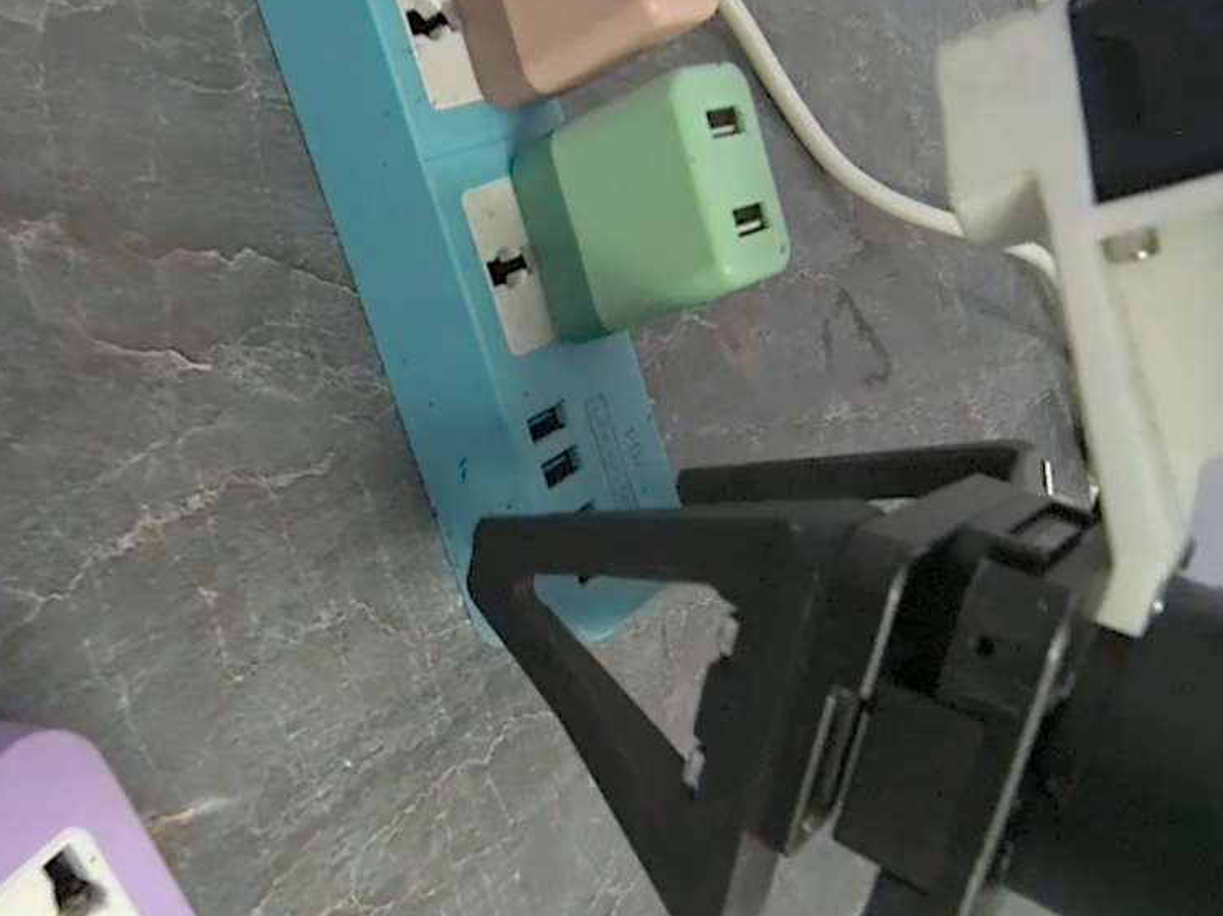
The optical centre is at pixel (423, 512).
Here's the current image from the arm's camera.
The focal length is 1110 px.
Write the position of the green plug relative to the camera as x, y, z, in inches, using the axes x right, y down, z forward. (1.5, -2.1, 8.5)
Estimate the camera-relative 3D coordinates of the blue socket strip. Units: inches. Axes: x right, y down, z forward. (-0.7, -3.1, 9.0)
